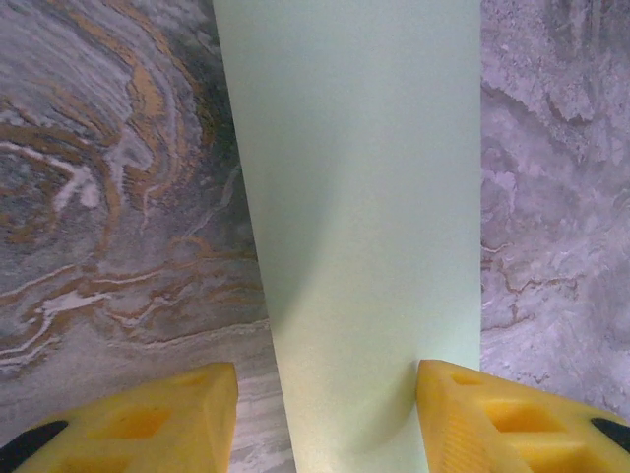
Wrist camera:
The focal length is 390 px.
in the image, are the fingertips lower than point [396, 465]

no

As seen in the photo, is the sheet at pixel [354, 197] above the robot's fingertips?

yes

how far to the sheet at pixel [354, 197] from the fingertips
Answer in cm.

approx. 4.5 cm

